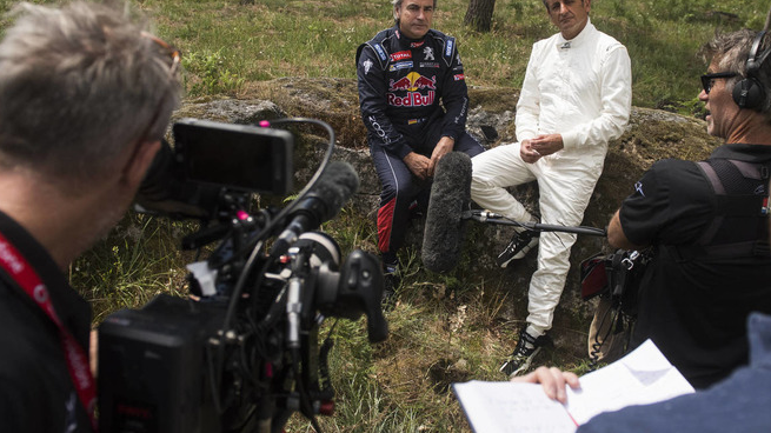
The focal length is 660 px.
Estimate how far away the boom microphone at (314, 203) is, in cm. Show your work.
Opposite edges: (353, 167), (272, 256)
Actual span across the line of sight ≈ 29.9 cm
Span in pixels = √((353 − 272)² + (256 − 167)²) = 120 px
Depth = focal length × actual span ÷ span in pixels = 660 × 29.9 ÷ 120 = 164.4 cm
